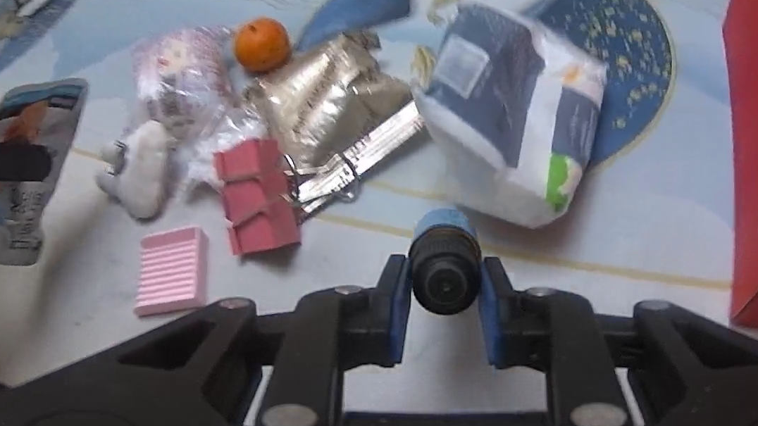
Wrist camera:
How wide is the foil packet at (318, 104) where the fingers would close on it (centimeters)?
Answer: 6.7 centimeters
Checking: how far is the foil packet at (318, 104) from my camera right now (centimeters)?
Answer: 26.8 centimeters
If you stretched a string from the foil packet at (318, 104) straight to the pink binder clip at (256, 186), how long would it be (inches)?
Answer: 2.3 inches
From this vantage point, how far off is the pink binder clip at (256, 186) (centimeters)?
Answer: 23.2 centimeters
